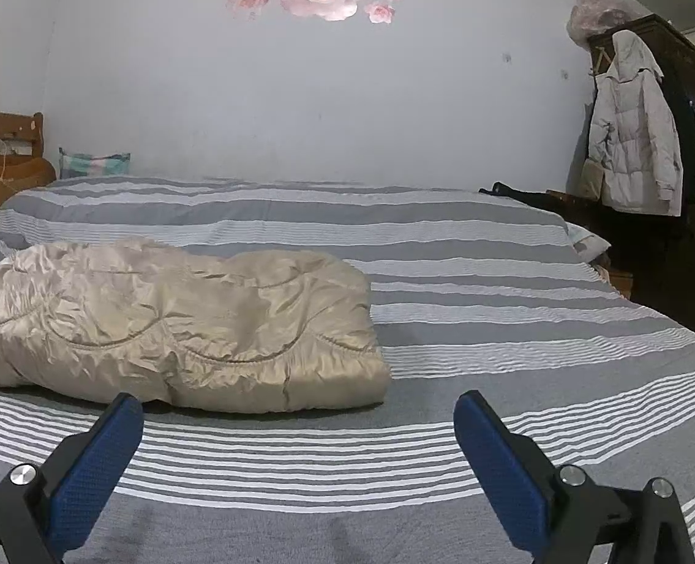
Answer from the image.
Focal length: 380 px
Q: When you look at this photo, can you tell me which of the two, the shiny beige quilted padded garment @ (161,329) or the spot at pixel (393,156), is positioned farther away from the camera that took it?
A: Seen from the camera, of the shiny beige quilted padded garment @ (161,329) and the spot at pixel (393,156) the further one is the spot at pixel (393,156).
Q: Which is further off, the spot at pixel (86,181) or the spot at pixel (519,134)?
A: When the spot at pixel (86,181) and the spot at pixel (519,134) are compared by camera distance, the farther is the spot at pixel (519,134).
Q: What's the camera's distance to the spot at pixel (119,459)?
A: The distance between the lens and the spot at pixel (119,459) is 8 cm.
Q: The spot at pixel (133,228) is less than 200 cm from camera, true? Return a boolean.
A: true
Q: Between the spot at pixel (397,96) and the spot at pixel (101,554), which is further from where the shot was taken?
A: In this photo, of the spot at pixel (101,554) and the spot at pixel (397,96), the more distant one is the spot at pixel (397,96).
